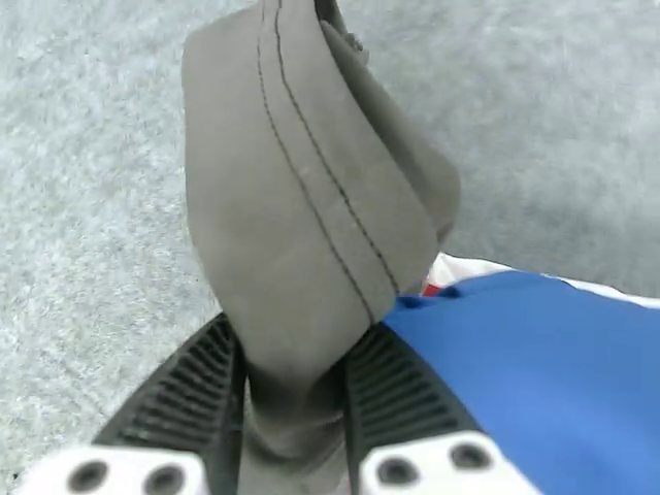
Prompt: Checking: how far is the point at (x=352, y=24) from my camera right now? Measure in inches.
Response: approx. 10.4 inches

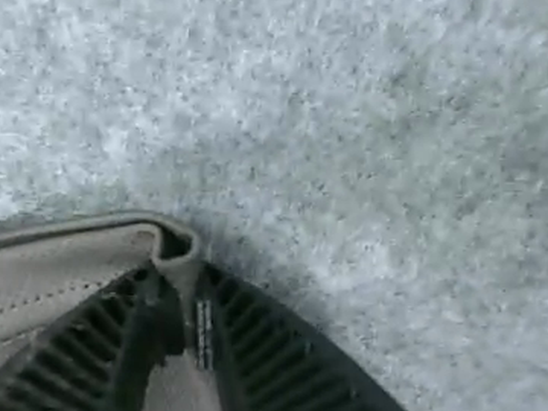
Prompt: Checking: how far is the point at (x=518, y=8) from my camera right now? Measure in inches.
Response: approx. 4.8 inches

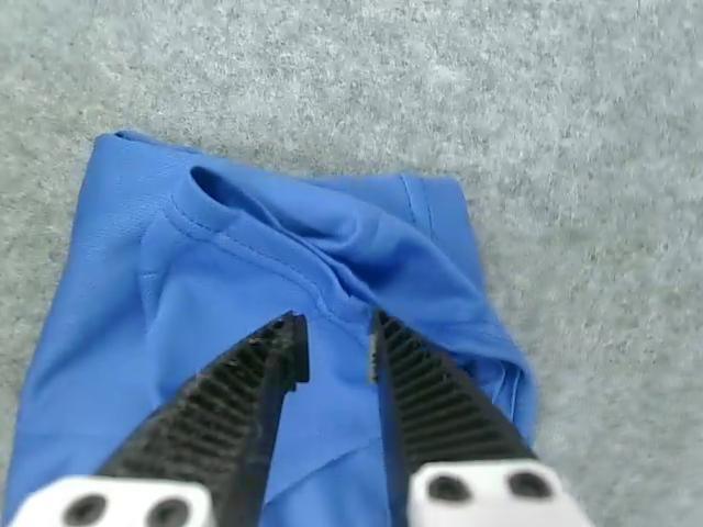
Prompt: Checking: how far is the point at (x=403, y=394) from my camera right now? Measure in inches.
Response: approx. 4.0 inches

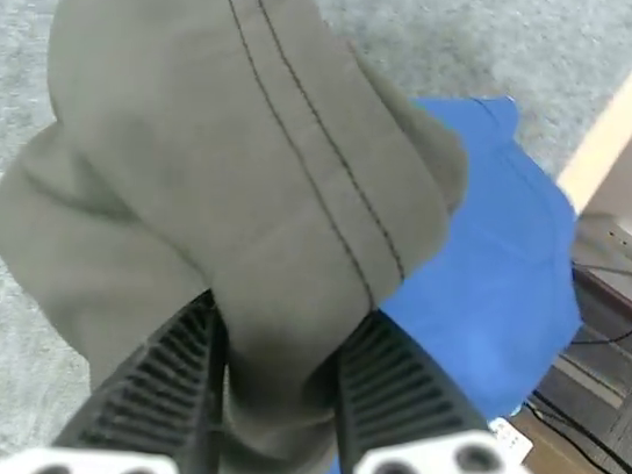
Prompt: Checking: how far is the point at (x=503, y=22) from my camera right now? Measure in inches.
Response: approx. 11.2 inches

